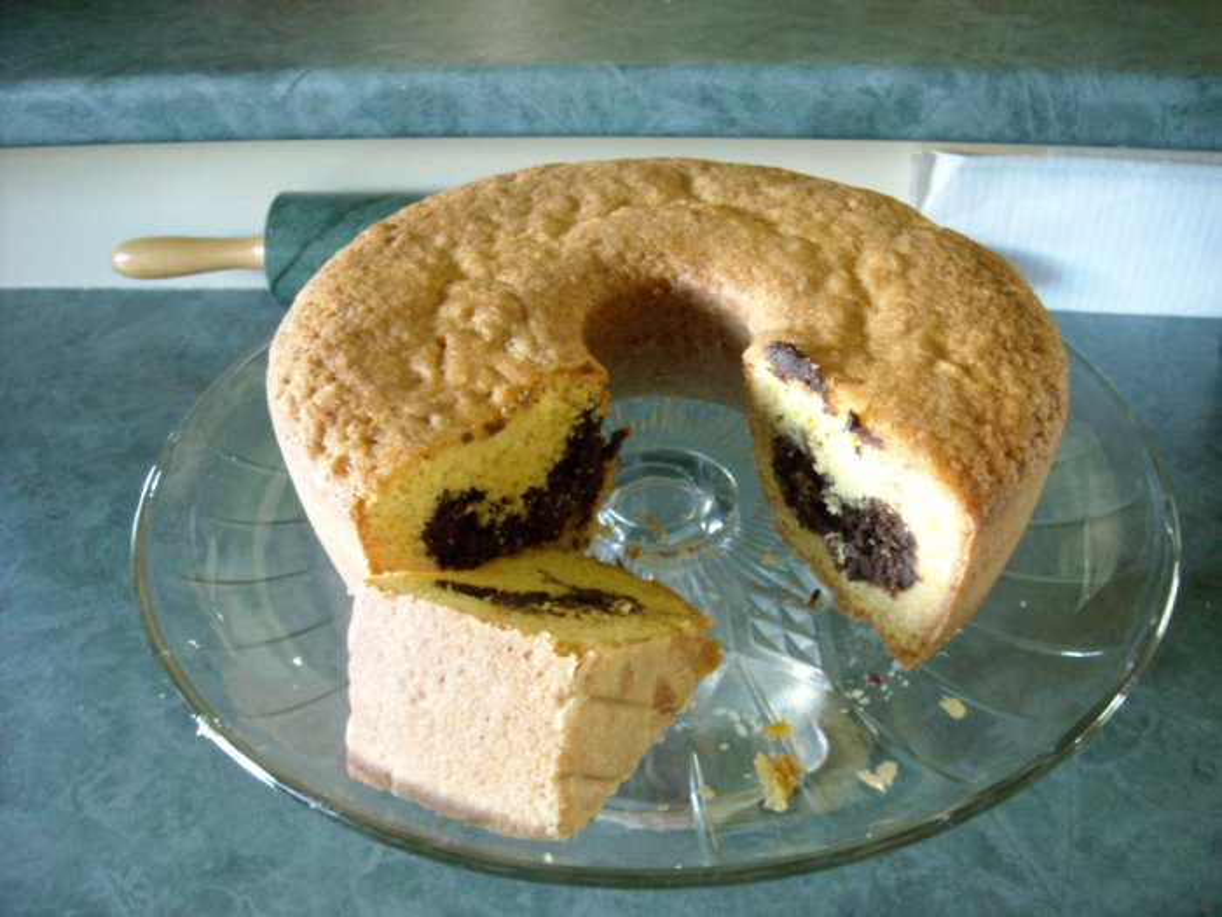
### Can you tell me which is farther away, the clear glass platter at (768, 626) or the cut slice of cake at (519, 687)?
The clear glass platter.

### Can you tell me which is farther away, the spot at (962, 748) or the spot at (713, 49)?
The spot at (713, 49).

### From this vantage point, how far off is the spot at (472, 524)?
49.9 cm.

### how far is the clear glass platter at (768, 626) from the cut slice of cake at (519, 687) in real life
11.9 cm.

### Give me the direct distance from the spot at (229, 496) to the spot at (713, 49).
26.5 cm.

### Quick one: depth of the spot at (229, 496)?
52.9 cm.

